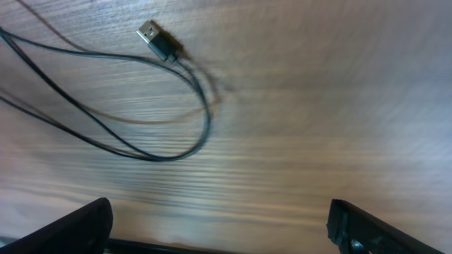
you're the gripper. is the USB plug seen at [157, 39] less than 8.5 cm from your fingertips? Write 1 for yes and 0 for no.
0
